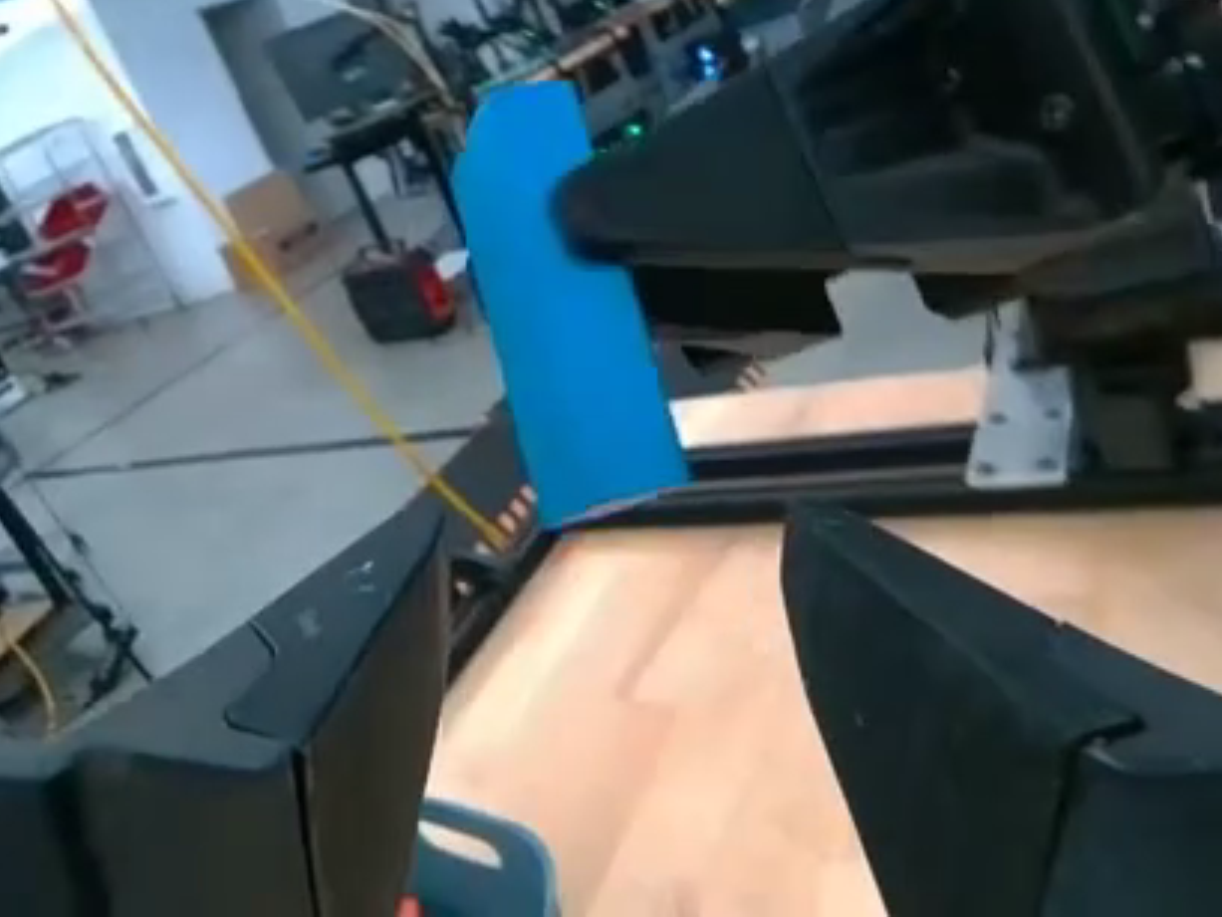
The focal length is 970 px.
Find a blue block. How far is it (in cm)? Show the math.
Pixel: (596, 434)
Opposite edges: (489, 319), (630, 278)
Size in pixels = √((630 - 489)² + (319 - 278)²) = 147 px
Actual size ≈ 2.2 cm
Depth = focal length × actual size / size in pixels = 970 × 2.2 / 147 = 14.5 cm
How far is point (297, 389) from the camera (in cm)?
458.6
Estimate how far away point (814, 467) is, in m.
0.619
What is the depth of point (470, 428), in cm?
335.3
